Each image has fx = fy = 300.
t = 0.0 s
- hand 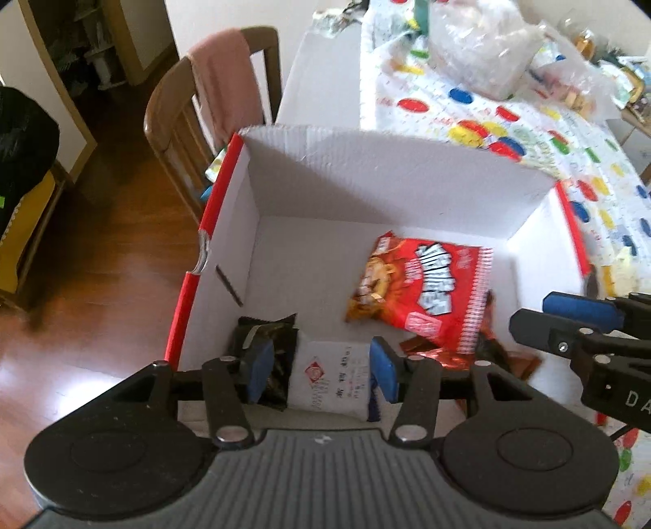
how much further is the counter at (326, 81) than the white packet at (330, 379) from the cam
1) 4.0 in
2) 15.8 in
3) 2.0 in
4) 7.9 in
4)
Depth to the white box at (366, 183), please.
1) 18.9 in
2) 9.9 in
2)
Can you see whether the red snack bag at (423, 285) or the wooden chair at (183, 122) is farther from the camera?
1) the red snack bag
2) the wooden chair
2)
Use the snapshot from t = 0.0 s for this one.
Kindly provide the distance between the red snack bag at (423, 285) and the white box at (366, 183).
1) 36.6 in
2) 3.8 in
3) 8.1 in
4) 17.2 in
2)
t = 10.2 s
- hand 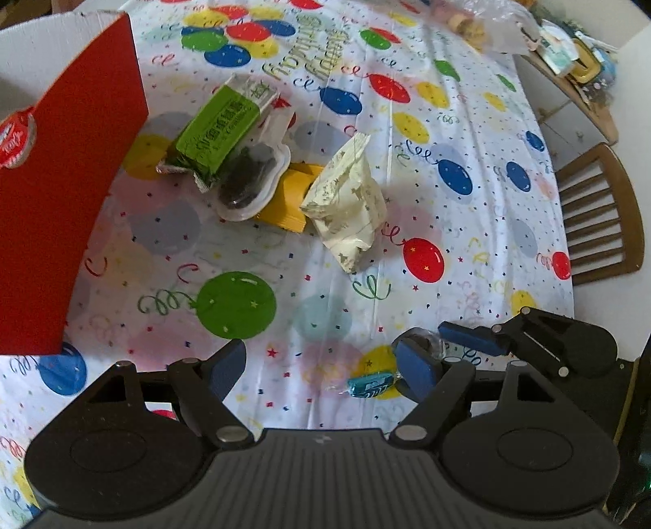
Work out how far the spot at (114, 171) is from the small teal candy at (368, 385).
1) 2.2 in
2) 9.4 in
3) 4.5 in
2)
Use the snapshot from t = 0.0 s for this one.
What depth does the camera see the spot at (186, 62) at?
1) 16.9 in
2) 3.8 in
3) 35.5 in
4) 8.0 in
1)
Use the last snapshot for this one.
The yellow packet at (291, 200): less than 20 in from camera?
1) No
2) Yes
2)
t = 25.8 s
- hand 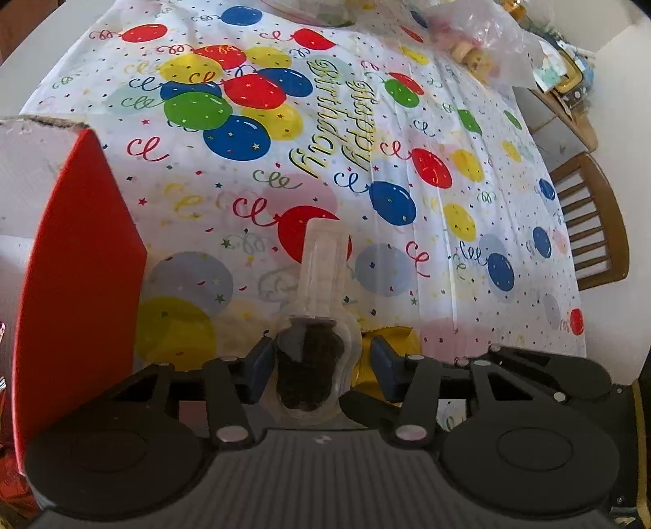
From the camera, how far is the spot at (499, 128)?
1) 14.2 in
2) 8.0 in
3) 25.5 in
1)
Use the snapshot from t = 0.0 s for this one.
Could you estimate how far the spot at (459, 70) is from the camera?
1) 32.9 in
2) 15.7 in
2)
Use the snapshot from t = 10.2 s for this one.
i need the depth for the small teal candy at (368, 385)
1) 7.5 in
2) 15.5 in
1)
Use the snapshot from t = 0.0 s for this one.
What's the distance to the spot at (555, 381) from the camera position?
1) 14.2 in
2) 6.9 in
2)
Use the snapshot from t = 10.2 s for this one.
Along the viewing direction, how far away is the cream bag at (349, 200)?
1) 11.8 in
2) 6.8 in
2)
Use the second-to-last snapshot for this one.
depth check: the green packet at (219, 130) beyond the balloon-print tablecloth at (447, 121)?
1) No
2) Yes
1)
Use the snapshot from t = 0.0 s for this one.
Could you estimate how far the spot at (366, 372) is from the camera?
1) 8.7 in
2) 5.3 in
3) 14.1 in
1)
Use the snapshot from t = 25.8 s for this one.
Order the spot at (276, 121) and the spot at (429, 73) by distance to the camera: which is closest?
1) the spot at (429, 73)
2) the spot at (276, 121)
2)
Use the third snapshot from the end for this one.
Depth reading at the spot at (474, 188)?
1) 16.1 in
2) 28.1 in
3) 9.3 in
3)
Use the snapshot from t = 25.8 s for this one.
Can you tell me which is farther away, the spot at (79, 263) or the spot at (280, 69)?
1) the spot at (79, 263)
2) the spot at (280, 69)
2)
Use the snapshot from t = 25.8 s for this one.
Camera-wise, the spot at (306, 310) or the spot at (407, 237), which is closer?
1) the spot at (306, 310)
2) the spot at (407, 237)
1)
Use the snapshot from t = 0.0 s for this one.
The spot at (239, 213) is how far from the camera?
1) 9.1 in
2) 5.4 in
1)
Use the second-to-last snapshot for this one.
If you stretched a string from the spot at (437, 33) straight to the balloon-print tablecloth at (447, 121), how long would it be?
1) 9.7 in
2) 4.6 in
1)
